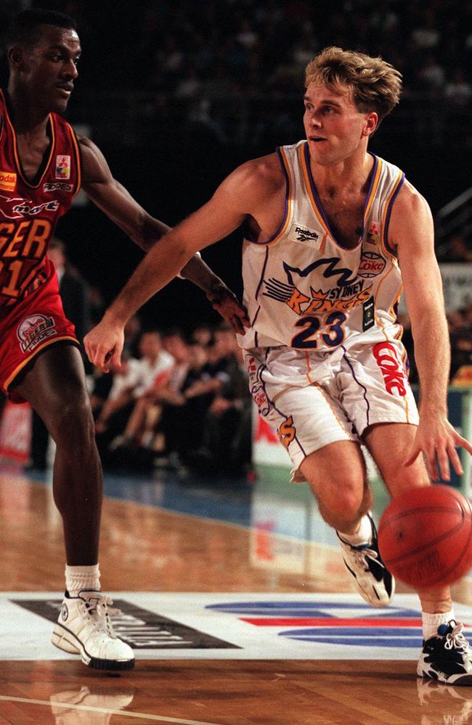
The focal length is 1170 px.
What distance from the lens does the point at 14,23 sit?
163 inches

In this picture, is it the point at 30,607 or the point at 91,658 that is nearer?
the point at 91,658

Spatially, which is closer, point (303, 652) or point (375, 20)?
point (303, 652)

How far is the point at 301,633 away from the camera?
4621mm

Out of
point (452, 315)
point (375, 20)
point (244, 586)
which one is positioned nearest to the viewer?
point (244, 586)

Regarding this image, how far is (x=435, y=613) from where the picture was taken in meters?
3.99

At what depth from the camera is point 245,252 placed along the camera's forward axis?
14.0 ft

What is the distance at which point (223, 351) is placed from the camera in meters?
12.7

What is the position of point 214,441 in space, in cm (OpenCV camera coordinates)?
(-23, 84, 1252)

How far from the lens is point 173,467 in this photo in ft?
43.1

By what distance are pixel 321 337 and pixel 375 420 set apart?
391 millimetres

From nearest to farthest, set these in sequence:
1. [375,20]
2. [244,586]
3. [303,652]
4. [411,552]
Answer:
[411,552], [303,652], [244,586], [375,20]

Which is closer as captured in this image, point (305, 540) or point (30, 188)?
point (30, 188)

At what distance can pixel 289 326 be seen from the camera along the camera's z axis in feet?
14.1

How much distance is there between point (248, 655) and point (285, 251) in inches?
56.8

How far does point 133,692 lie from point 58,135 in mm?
1978

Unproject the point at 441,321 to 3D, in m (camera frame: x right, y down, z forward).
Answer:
(0.67, -0.13, 3.80)

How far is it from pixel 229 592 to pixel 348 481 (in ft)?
5.83

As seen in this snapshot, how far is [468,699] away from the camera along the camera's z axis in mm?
3637

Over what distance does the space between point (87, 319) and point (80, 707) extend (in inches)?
328

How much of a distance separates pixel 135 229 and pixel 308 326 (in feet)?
2.48

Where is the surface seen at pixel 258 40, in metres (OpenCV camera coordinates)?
(0.32, -4.67, 16.98)

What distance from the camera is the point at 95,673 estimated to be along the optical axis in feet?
12.6
